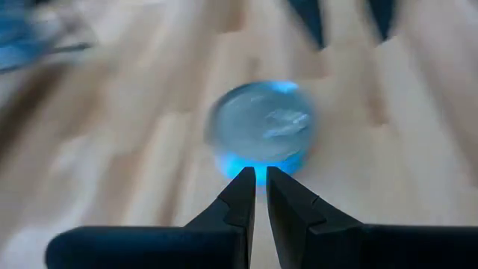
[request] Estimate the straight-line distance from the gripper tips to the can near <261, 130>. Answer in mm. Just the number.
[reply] 84
